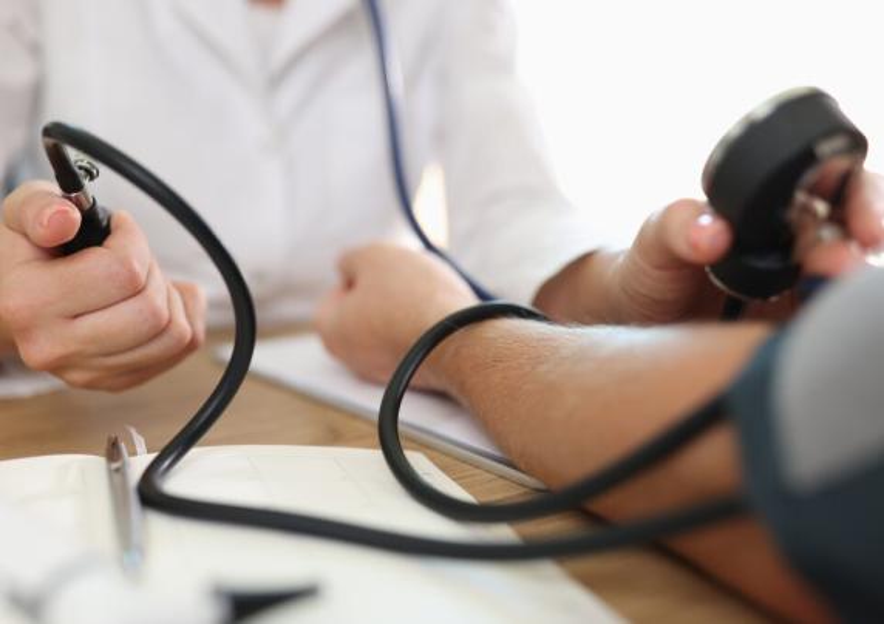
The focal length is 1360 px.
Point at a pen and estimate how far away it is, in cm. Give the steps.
Pixel: (124, 507)
Opposite edges: (113, 436), (135, 573)
Apparent span = √((135 − 113)² + (573 − 436)²) = 139 px
Real span ≈ 4.8 cm
Distance from the camera = focal length × real span ÷ apparent span = 1360 × 4.8 ÷ 139 = 47.0 cm
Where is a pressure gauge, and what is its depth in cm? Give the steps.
Pixel: (779, 186)
Opposite edges: (733, 294), (819, 90)
Apparent span = √((819 − 733)² + (294 − 90)²) = 221 px
Real span ≈ 7.5 cm
Distance from the camera = focal length × real span ÷ apparent span = 1360 × 7.5 ÷ 221 = 46.2 cm
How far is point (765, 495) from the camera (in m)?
0.365
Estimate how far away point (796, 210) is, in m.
0.463
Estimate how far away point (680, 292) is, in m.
0.591
